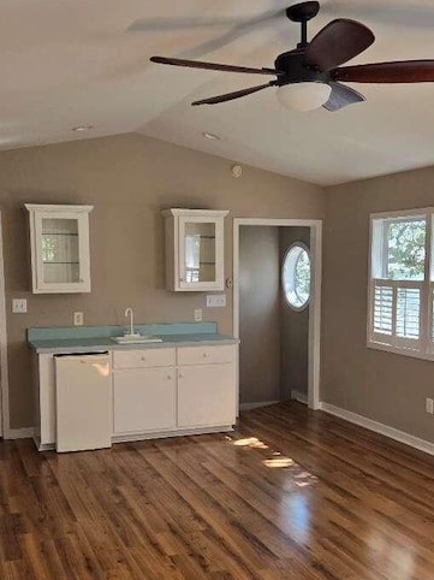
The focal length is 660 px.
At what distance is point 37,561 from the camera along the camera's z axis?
3.46 metres

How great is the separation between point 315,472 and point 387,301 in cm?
183

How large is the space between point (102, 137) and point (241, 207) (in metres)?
1.51

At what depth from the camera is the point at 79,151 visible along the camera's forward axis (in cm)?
609

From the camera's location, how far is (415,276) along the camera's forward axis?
5.64 metres

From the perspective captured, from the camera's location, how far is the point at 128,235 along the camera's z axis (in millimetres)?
6266

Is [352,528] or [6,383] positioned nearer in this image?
[352,528]

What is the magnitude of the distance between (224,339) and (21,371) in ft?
6.14

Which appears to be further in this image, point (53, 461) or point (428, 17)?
point (53, 461)

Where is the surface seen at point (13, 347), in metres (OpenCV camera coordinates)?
(-1.82, 0.52, 5.84)

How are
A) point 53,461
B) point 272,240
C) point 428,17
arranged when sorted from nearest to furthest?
point 428,17 → point 53,461 → point 272,240

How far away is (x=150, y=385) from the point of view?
5.79 m

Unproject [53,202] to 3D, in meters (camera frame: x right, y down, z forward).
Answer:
(-1.48, -0.78, 6.00)

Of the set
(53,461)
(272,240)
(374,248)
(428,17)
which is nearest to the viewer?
(428,17)

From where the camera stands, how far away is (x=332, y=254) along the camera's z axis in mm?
6888

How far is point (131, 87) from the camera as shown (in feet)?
13.6

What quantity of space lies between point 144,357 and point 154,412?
509 mm

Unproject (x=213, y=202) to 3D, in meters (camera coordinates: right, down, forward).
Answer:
(-0.04, -0.86, 6.59)

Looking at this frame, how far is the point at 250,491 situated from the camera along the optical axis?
178 inches

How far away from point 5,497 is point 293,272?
463cm

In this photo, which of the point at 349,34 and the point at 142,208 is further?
the point at 142,208

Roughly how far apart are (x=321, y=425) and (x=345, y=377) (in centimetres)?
58

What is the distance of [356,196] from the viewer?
647 cm
